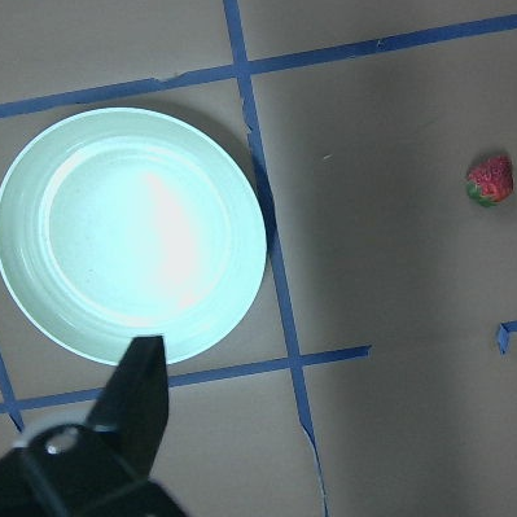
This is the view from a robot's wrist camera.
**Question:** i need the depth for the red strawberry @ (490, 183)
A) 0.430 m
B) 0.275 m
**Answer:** A) 0.430 m

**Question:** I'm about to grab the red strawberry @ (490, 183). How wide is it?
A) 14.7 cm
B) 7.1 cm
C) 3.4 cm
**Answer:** C) 3.4 cm

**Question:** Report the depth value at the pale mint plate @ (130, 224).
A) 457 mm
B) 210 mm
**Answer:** A) 457 mm

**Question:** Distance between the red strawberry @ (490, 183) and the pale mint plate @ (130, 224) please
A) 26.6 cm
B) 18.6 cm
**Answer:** A) 26.6 cm

